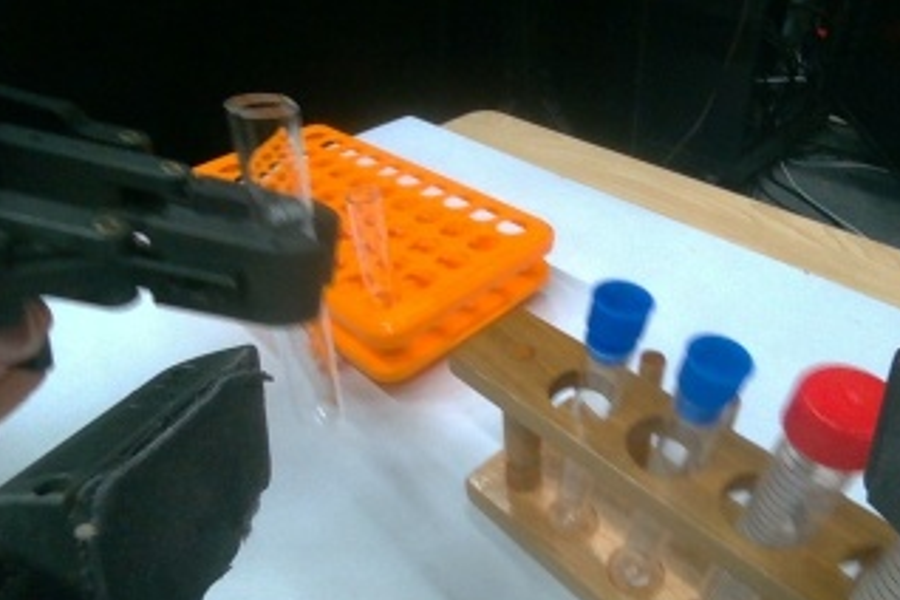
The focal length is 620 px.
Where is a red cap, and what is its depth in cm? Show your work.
Pixel: (830, 414)
Edges: (820, 462), (842, 368)
Size in the image = sqrt((842 - 820)^2 + (462 - 368)^2) = 97 px
Actual size: about 2.0 cm
Distance = focal length * actual size / size in the image = 620 * 2.0 / 97 = 12.8 cm
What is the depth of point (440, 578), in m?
0.235
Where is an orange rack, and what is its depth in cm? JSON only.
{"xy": [468, 244], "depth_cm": 33.0}
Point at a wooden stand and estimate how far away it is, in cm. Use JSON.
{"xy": [519, 360], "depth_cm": 20.1}
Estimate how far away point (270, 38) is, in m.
1.126
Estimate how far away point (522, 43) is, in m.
1.484
